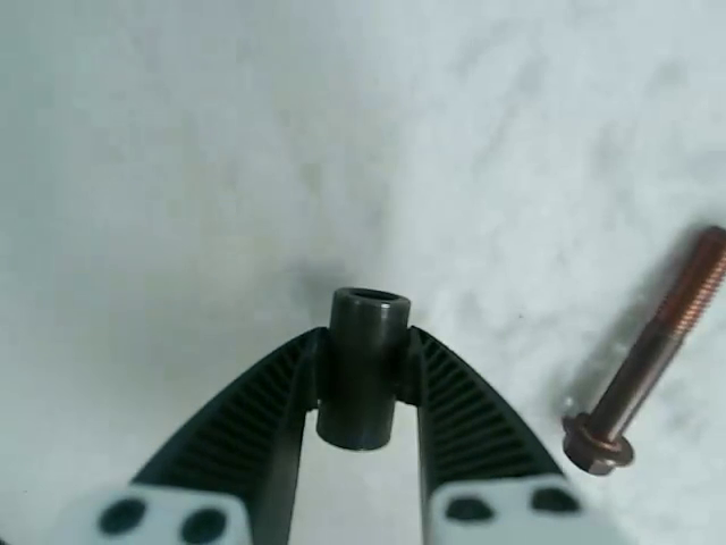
Operator: Find the distance between pixel (303, 223) and the camera.
Robot: 0.139m
Operator: Which object has the greater depth, pixel (526, 357) or pixel (467, 513)?
Robot: pixel (526, 357)
Operator: What's the spatial distance between pixel (199, 204) and pixel (646, 481)?
Robot: 0.165m
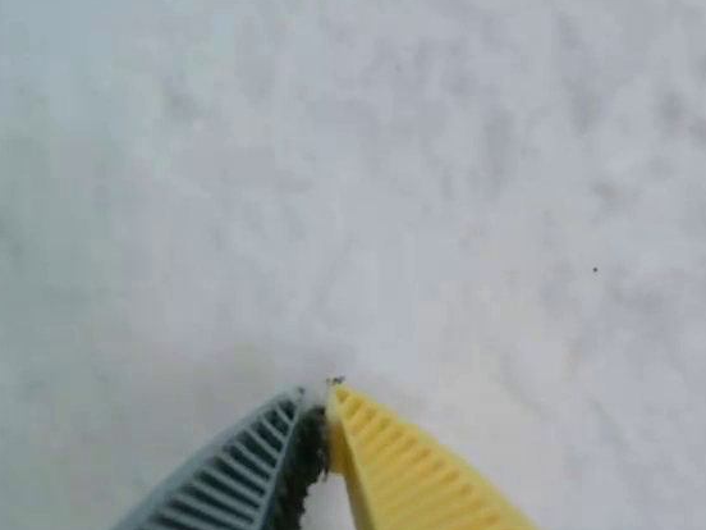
Operator: Find the distance between pixel (523, 103) and the camera.
Robot: 0.147m
Operator: What's the spatial distance between pixel (201, 183) and pixel (562, 222)?
Robot: 0.092m
